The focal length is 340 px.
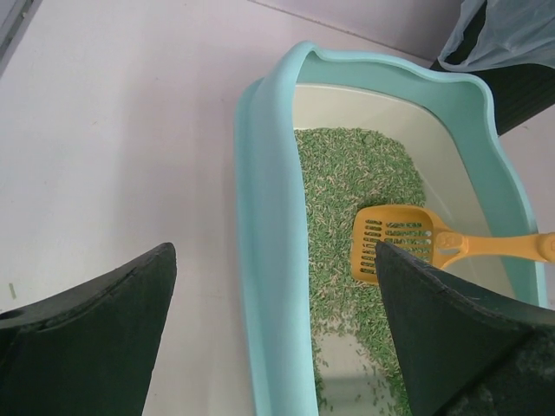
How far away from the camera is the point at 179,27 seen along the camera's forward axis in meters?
0.520

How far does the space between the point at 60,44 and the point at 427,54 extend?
69.1 centimetres

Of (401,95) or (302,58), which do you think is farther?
(401,95)

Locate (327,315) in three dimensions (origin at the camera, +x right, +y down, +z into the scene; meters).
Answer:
(0.055, 0.125, 0.395)

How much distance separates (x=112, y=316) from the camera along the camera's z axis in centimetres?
9.2

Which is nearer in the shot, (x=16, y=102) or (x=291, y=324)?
(x=291, y=324)

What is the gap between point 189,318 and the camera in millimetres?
351

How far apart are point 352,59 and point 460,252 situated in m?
0.240

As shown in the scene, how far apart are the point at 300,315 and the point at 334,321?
6.31 inches

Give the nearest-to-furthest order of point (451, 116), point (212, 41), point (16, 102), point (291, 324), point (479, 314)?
1. point (479, 314)
2. point (291, 324)
3. point (16, 102)
4. point (451, 116)
5. point (212, 41)

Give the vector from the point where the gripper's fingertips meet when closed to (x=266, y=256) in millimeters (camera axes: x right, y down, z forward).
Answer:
(-9, 22, 138)

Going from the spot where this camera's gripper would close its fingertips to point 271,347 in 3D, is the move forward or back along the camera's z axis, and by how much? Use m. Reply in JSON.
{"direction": "forward", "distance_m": 0.110}

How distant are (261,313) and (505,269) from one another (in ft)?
0.984

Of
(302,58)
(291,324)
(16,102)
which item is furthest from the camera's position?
(16,102)

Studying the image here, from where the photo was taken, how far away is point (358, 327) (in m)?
0.402

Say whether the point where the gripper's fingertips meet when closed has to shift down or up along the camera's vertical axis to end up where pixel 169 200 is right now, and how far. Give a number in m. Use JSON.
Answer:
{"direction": "up", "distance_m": 0.028}

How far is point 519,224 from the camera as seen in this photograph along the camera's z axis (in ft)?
1.217

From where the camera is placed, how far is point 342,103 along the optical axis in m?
0.471

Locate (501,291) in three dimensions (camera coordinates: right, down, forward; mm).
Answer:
(263, 99, 396)

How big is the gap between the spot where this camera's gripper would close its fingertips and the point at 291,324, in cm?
12.4

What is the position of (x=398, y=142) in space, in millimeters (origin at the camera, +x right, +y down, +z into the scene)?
(188, -105, 533)

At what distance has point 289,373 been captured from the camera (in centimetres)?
24.8

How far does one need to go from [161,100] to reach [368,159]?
30.1 cm

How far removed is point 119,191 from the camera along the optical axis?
38.2 centimetres

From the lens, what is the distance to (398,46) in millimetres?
713

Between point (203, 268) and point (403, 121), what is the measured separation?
358mm

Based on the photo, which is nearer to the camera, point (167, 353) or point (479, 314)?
point (479, 314)
